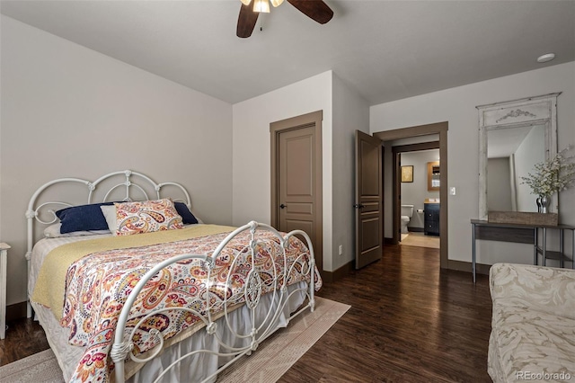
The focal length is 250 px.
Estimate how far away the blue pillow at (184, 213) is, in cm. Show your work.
Edge pixels: (175, 201), (192, 224)
Real size ≈ 34.2 cm
Size in pixels = √((192 - 175)² + (224 - 201)²) = 29 px
Depth = focal length × real size / size in pixels = 250 × 34.2 / 29 = 294.8 cm
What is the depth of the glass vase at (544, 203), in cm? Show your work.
Edge pixels: (543, 195), (543, 213)
Real size ≈ 20.8 cm
Size in pixels = 213 - 195 = 18 px
Depth = focal length × real size / size in pixels = 250 × 20.8 / 18 = 288.9 cm
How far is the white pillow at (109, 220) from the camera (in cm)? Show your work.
Edge pixels: (104, 204), (114, 234)
Real size ≈ 29.7 cm
Size in pixels = √((114 - 104)² + (234 - 204)²) = 32 px
Depth = focal length × real size / size in pixels = 250 × 29.7 / 32 = 232.0 cm
